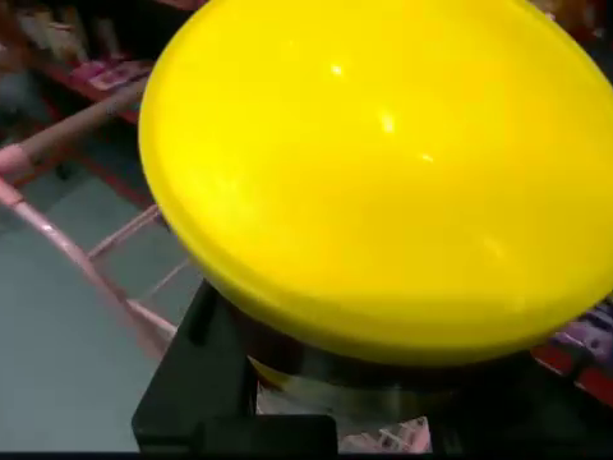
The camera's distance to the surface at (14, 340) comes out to five feet.
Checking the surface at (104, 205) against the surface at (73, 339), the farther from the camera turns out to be the surface at (104, 205).
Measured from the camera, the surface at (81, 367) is four feet away.
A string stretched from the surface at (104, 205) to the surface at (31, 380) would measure three feet.
